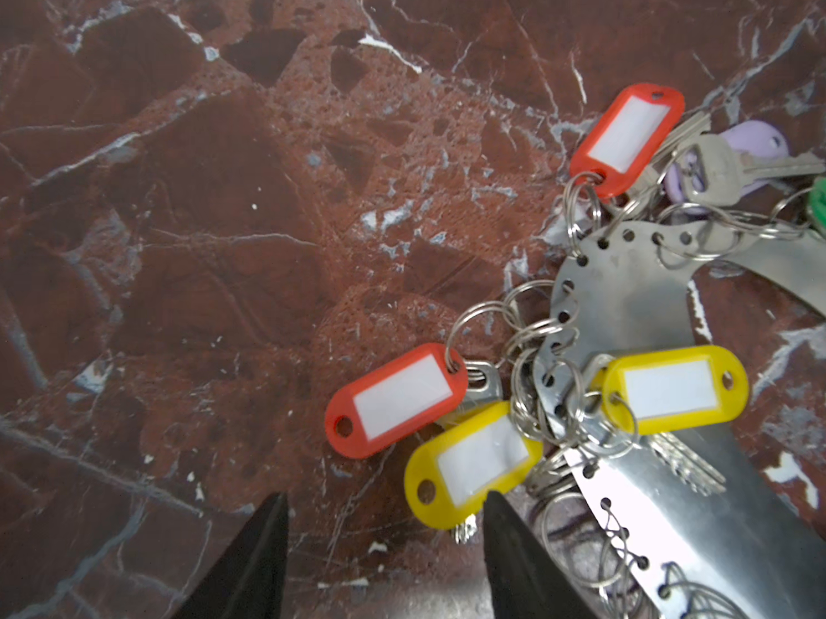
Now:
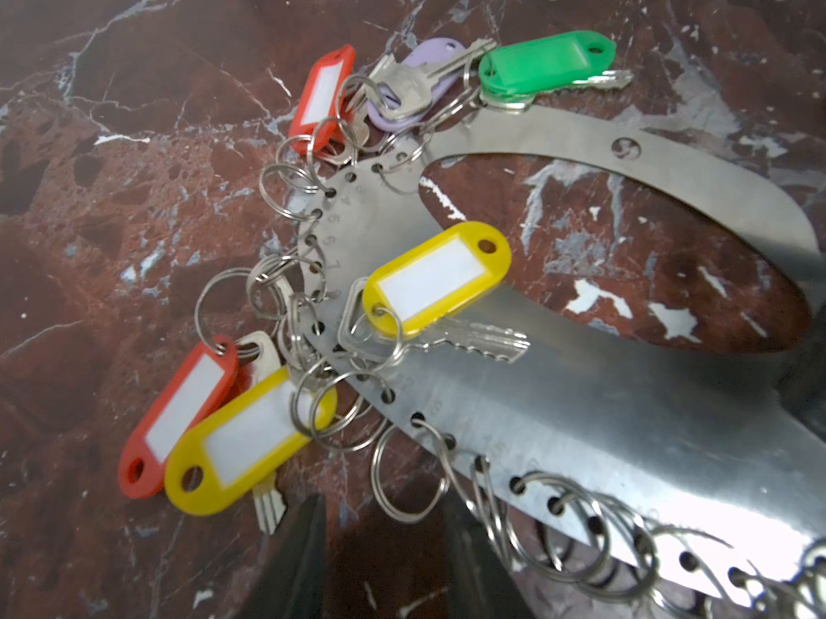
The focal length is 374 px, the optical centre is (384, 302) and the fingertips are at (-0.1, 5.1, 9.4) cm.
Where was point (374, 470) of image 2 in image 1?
[546, 512]
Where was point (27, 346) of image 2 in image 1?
[254, 242]
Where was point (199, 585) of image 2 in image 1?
[376, 537]
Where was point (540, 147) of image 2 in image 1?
[822, 302]
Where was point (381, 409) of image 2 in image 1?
[578, 480]
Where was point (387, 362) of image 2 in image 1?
[602, 447]
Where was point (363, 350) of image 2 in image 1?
[585, 425]
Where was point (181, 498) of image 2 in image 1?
[418, 506]
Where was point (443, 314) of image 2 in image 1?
[669, 429]
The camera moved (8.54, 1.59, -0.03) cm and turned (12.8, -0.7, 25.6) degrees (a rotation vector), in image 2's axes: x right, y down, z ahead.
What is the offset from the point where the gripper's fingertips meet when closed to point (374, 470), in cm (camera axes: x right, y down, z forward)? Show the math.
Same point in image 1: (546, 512)
Lens distortion: small
Corrected for the turn = (546, 512) rotated by (-12.8, 0.7, -25.6) degrees = (681, 525)
Disparity in x = 681 - 374 = 307 px
Pixels from centre = 681 - 384 = 297 px
Depth = (focal length * move right - pixels from centre * move ahead) / disparity = (374 * 8.54 - 297 * (-0.03)) / 307 = (3193.96 - (-8.91)) / 307 = 3202.87 / 307 = 10.4 cm
Right of the camera: about -0.3 cm
Down from the camera: about 4.4 cm
From the fingertips = (right, down, depth) - fingertips = (-0.3, 4.4, 10.4) - (-0.1, 5.1, 9.4) = (-0.2, -0.7, 1.0) cm
Would closing now pinch that exact spot? maybe
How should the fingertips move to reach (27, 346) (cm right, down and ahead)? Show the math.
Same point in image 1: (254, 242)
Lens distortion: small
Corrected for the turn = (254, 242) rotated by (-12.8, 0.7, -25.6) degrees = (263, 385)
Disparity in x = 263 - 27 = 236 px
Pixels from centre = 263 - 384 = -121 px
Depth = (focal length * move right - pixels from centre * move ahead) / disparity = (374 * 8.54 - (-121) * (-0.03)) / 236 = (3193.96 - 3.63) / 236 = 3190.33 / 236 = 13.5 cm
Right of the camera = (x - centre x) * depth / focal length = (27 - 384) * 13.5 / 374 = -12.9 cm
Down from the camera = (y - centre y) * depth / focal length = (346 - 302) * 13.5 / 374 = 1.6 cm
From the fingertips = (right, down, depth) - fingertips = (-12.9, 1.6, 13.5) - (-0.1, 5.1, 9.4) = (-12.8, -3.5, 4.1) cm
Would closing now pinch that exact spot? no
